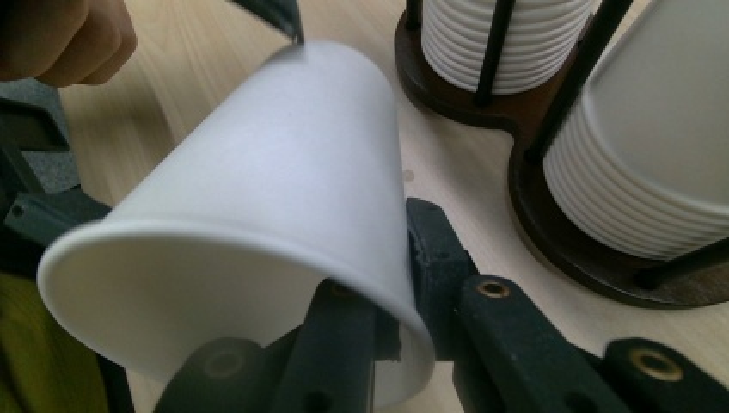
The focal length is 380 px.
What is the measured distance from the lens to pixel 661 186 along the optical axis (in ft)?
0.362

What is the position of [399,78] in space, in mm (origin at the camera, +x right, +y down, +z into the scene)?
(20, -71, 208)

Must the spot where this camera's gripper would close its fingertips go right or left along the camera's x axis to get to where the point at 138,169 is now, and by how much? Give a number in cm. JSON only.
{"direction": "left", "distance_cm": 13.0}

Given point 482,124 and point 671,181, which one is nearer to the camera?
point 671,181

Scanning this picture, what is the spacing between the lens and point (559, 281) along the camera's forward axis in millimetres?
155

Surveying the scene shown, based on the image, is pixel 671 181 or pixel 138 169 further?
pixel 138 169

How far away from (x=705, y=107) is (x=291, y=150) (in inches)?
3.95

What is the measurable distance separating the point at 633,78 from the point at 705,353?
110mm

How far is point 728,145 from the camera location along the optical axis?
0.302 ft

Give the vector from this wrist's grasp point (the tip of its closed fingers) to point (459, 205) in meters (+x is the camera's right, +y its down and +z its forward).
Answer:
(0.036, -0.007, 0.061)

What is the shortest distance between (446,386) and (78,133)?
0.238 m

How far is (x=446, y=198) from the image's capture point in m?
0.175

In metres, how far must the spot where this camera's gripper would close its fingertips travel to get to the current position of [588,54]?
0.079

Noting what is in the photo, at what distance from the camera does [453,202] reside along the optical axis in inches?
6.86

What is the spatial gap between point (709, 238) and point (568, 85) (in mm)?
66

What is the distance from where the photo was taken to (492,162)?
0.181 metres

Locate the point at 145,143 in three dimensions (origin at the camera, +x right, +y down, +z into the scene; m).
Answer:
(-0.122, -0.035, 0.207)

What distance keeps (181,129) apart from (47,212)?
12.4cm

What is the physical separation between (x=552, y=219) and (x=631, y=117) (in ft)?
0.184

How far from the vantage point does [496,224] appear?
0.168 m

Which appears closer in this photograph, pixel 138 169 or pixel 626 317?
pixel 626 317

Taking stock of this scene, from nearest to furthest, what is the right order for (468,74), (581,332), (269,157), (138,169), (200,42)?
(269,157), (581,332), (468,74), (138,169), (200,42)

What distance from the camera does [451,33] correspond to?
16.5cm

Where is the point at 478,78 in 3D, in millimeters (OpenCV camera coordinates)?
(53, -59, 171)

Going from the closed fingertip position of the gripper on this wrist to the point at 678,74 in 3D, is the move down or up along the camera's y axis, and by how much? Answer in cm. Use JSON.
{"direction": "up", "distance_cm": 3.9}

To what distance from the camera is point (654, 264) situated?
0.142 m

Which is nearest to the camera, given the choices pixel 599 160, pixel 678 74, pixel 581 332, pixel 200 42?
pixel 678 74
